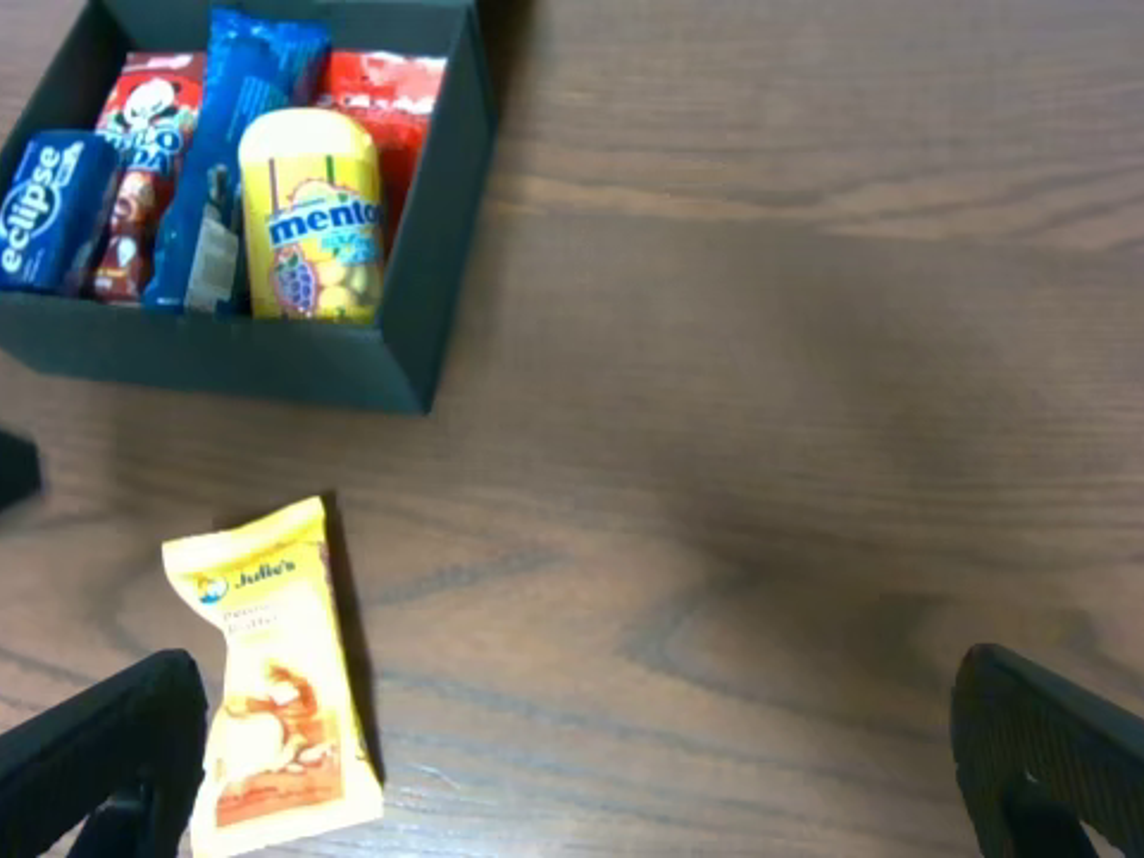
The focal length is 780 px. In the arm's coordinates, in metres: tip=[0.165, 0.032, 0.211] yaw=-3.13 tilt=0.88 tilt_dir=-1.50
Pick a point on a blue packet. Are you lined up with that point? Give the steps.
Blue packet: at (58, 203)
Going straight down, the gripper lands at: (609, 768)
Offset right in the picture ≈ -0.230 m
Offset up in the picture ≈ 0.218 m
Picture right, in the arm's axes = (cos(yaw), sin(yaw)) = (cos(-3.13), sin(-3.13)) = (-1.000, -0.012)
Picture up, in the arm's axes = (-sin(yaw), cos(yaw)) = (0.012, -1.000)
Move = offset right × picture right + offset up × picture up = -0.230 × (-1.000, -0.012) + 0.218 × (0.012, -1.000) = (0.233, -0.215) m
Goal = tip + move = (0.165, 0.032) + (0.233, -0.215) = (0.398, -0.183) m
Length of the move = √(0.233² + (-0.215)²) = 0.317 m
Lined up (within 0.02 m)? 0.317 ≥ 0.02, so no
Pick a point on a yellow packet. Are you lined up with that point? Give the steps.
Yellow packet: at (291, 787)
Going straight down, the gripper lands at: (609, 768)
Offset right in the picture ≈ -0.115 m
Offset up in the picture ≈ -0.008 m
Picture right, in the arm's axes = (cos(yaw), sin(yaw)) = (cos(-3.13), sin(-3.13)) = (-1.000, -0.012)
Picture up, in the arm's axes = (-sin(yaw), cos(yaw)) = (0.012, -1.000)
Move = offset right × picture right + offset up × picture up = -0.115 × (-1.000, -0.012) + (-0.008) × (0.012, -1.000) = (0.115, 0.009) m
Goal = tip + move = (0.165, 0.032) + (0.115, 0.009) = (0.280, 0.041) m
Length of the move = √(0.115² + 0.009²) = 0.115 m
Lined up (within 0.02 m)? 0.115 ≥ 0.02, so no
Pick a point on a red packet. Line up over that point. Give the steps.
Red packet: at (380, 84)
Going straight down, the gripper lands at: (609, 768)
Offset right in the picture ≈ -0.107 m
Offset up in the picture ≈ 0.309 m
Picture right, in the arm's axes = (cos(yaw), sin(yaw)) = (cos(-3.13), sin(-3.13)) = (-1.000, -0.012)
Picture up, in the arm's axes = (-sin(yaw), cos(yaw)) = (0.012, -1.000)
Move = offset right × picture right + offset up × picture up = -0.107 × (-1.000, -0.012) + 0.309 × (0.012, -1.000) = (0.111, -0.308) m
Goal = tip + move = (0.165, 0.032) + (0.111, -0.308) = (0.276, -0.276) m
Length of the move = √(0.111² + (-0.308)²) = 0.327 m
Lined up to begin with (within 0.02 m)? 0.327 ≥ 0.02, so no
